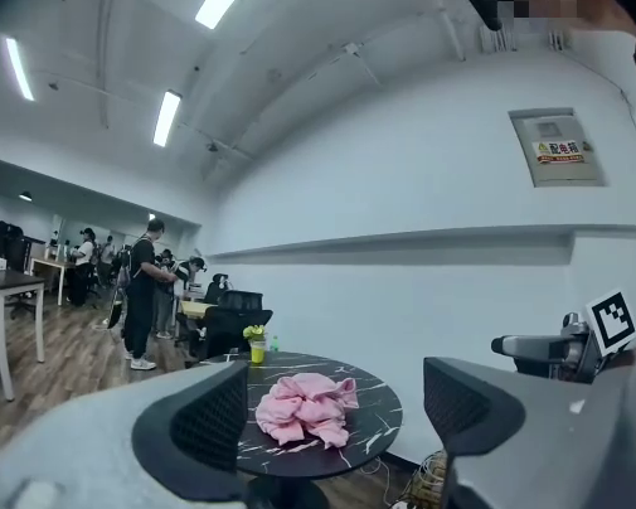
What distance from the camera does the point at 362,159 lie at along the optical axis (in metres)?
1.384

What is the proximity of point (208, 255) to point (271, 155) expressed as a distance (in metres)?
2.266

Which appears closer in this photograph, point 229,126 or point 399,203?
point 399,203

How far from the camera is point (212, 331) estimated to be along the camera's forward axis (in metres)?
1.288

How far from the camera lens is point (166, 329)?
2663mm

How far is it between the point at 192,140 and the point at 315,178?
2.683m

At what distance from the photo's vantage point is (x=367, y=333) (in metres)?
1.158

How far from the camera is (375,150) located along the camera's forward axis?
4.298 ft

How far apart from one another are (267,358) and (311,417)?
0.576m

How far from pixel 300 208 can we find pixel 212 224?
299.0cm

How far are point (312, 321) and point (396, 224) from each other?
3.275 ft

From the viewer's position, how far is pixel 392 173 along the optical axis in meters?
1.163

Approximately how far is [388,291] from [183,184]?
4301 mm

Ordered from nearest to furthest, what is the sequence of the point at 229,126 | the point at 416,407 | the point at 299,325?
the point at 416,407 < the point at 299,325 < the point at 229,126

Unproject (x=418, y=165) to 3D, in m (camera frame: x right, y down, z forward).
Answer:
(0.616, -0.567, 1.044)

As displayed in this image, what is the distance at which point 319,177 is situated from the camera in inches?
66.41

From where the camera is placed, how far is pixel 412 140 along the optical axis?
1111mm

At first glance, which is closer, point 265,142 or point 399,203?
point 399,203

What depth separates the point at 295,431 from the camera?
0.341 metres

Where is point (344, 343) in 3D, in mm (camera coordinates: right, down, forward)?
(182, 633, 1255)

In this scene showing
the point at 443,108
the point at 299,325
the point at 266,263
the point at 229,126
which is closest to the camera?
the point at 443,108

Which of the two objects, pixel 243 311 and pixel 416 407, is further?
pixel 243 311

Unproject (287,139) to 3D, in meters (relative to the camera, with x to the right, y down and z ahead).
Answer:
(-0.426, -1.561, 2.392)
